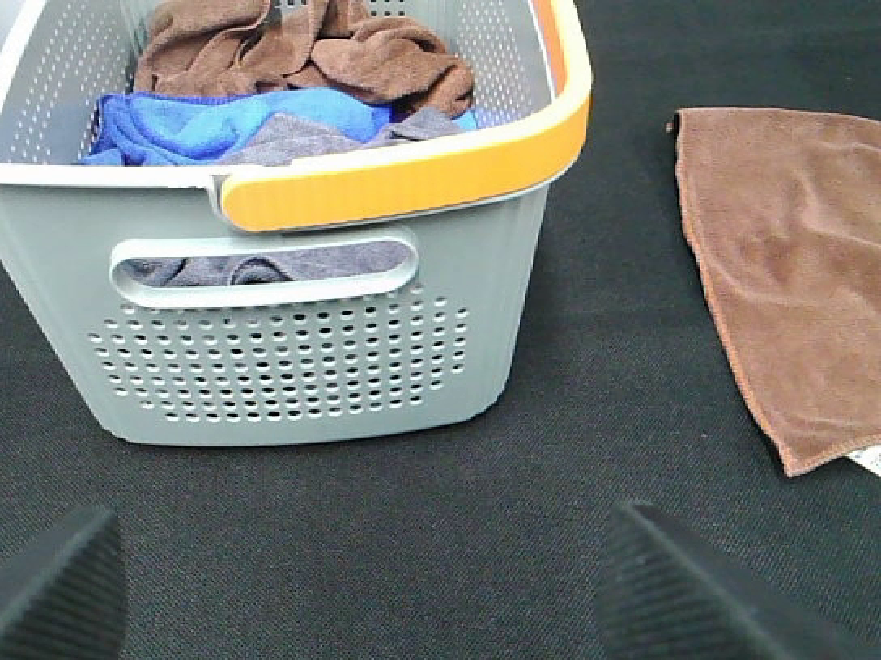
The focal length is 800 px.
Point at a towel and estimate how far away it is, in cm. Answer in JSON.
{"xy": [212, 47], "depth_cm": 56.0}
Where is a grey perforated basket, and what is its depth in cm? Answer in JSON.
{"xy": [404, 348], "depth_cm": 36.9}
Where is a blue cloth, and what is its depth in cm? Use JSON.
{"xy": [148, 128], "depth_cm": 48.8}
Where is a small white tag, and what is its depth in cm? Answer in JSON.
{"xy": [868, 456], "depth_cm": 40.7}
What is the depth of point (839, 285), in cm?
48.3
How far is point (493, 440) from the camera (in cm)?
42.9
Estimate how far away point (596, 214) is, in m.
0.54
